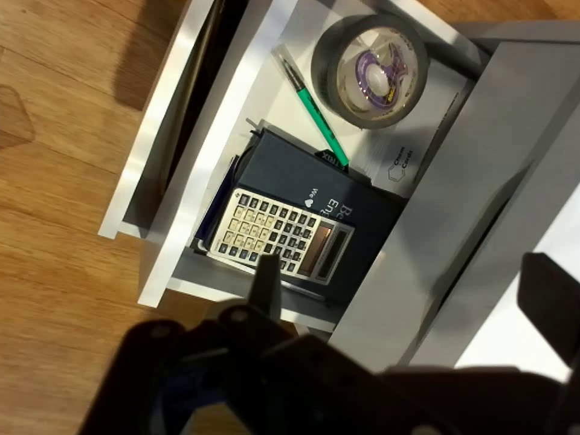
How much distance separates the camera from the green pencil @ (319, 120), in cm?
43.7
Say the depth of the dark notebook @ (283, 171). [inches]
16.9
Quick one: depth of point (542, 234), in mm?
250
